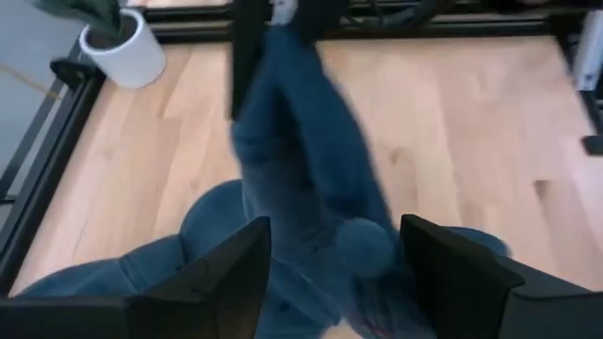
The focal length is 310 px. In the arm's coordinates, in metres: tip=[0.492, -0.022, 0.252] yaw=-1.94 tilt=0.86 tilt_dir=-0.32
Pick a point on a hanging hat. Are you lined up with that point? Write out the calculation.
Hanging hat: pixel (301, 179)
Spot straight below the gripper: (332, 225)
Gap right in the image: about -0.011 m
Gap up in the image: about 0.016 m
Image right, in the arm's axes = (cos(yaw), sin(yaw)) = (cos(-1.94), sin(-1.94)) = (-0.361, -0.933)
Image up, in the arm's axes = (-sin(yaw), cos(yaw)) = (0.933, -0.361)
Move = gap right * image right + gap up * image up = -0.011 * (-0.361, -0.933) + 0.016 * (0.933, -0.361) = (0.019, 0.004) m
Goal = tip + move = (0.492, -0.022) + (0.019, 0.004) = (0.511, -0.018) m
Distance to move = sqrt(0.019^2 + 0.004^2) = 0.019 m
Lined up (within 0.02 m)? 0.019 < 0.02, so yes
